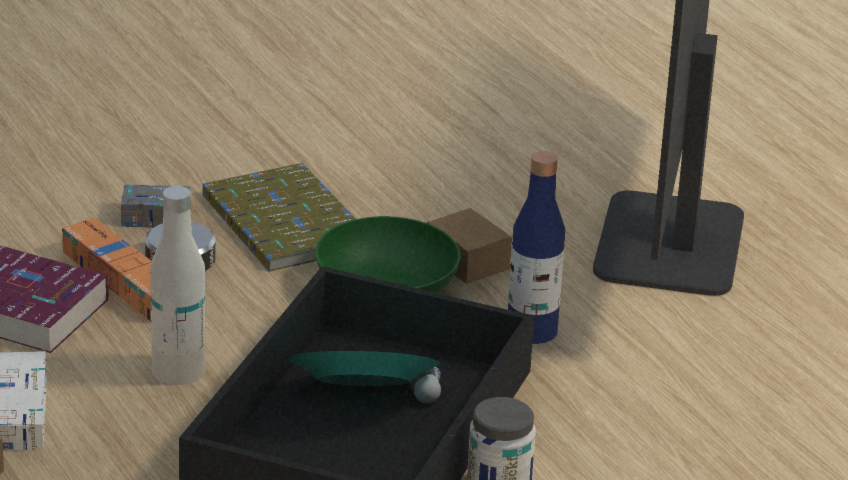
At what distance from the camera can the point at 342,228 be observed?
3124 mm

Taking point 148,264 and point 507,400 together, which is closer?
point 507,400

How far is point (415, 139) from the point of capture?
3426mm

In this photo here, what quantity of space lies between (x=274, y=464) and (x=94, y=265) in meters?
0.532

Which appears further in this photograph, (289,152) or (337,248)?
(289,152)

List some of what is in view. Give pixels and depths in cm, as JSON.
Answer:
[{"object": "plate", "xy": [363, 367], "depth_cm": 279.4}, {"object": "bulb", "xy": [428, 386], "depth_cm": 286.7}]

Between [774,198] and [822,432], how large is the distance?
52.8cm

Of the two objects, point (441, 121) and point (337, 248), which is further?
point (441, 121)

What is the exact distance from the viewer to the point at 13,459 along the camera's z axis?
276.8 cm

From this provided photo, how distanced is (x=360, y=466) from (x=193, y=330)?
25.5cm

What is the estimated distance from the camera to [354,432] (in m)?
2.831

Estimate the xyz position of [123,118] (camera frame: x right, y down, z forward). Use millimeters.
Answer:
(-400, -162, 3445)

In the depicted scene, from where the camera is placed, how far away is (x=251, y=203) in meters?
3.228

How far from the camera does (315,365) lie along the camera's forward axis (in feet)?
9.237

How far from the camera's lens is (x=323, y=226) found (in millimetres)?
3186

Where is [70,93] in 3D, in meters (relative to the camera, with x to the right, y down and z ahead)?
(-0.478, -0.198, 3.502)

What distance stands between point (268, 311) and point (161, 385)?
198mm

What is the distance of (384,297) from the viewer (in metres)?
2.969
